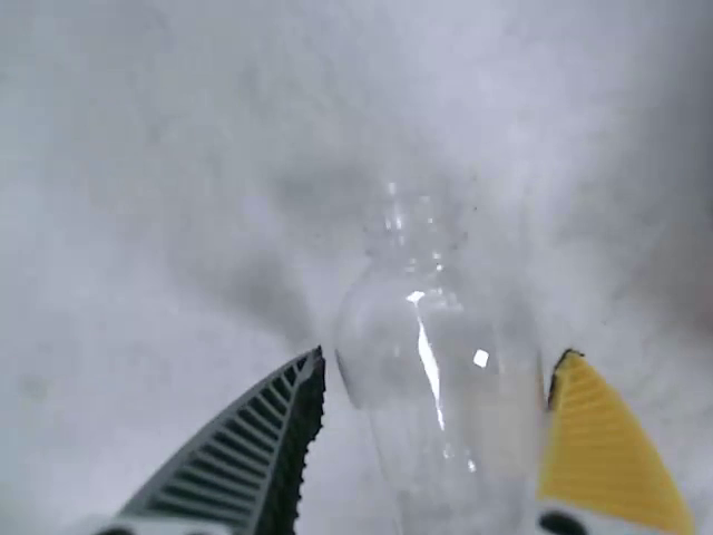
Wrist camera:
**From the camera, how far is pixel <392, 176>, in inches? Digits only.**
5.1

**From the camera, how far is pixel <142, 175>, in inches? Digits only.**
5.0

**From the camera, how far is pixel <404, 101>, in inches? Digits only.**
4.8

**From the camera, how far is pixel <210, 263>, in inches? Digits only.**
5.5

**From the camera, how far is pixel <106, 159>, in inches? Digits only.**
4.9

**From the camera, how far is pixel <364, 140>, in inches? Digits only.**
4.9

